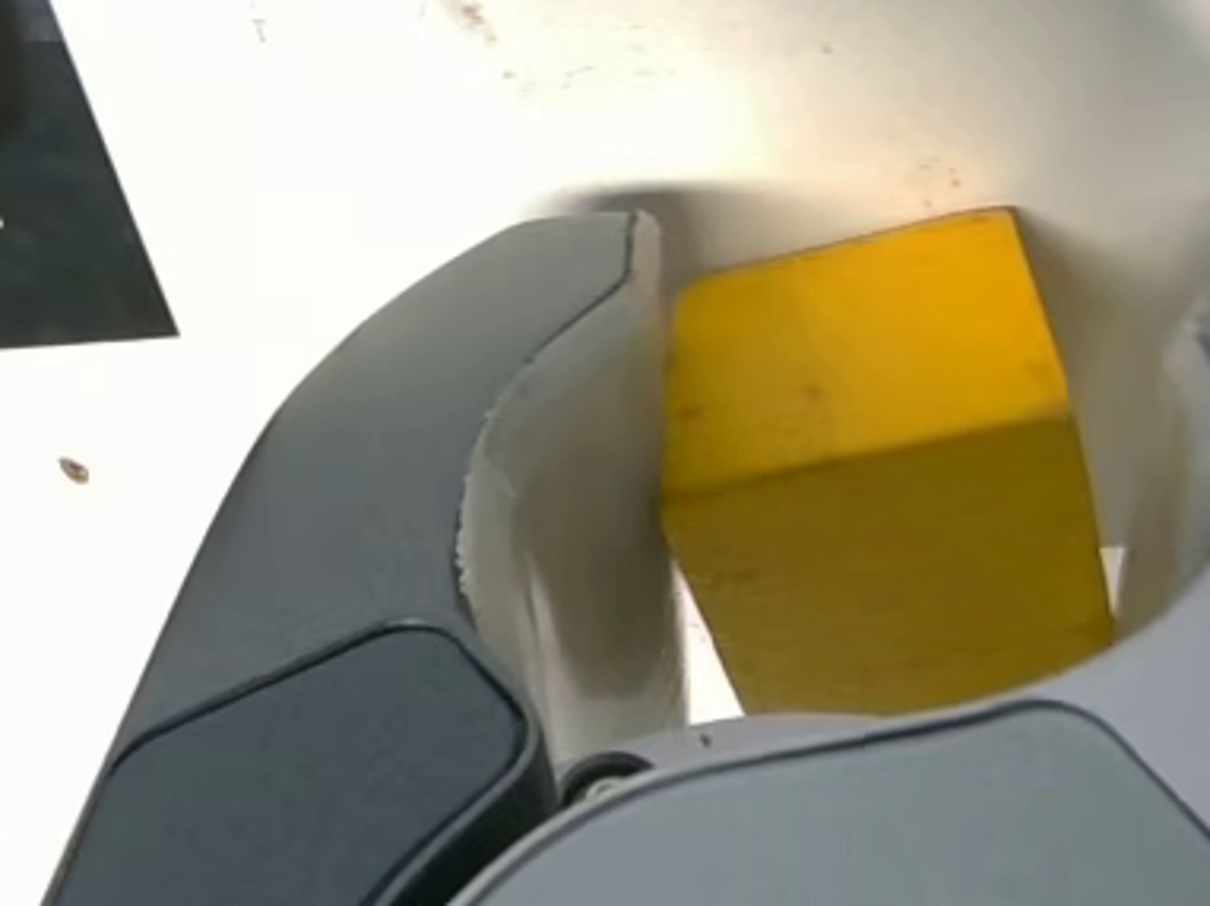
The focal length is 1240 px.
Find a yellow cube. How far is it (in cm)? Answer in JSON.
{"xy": [875, 495], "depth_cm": 11.4}
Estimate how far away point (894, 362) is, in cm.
11.9
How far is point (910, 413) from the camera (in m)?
0.113
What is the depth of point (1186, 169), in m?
0.131
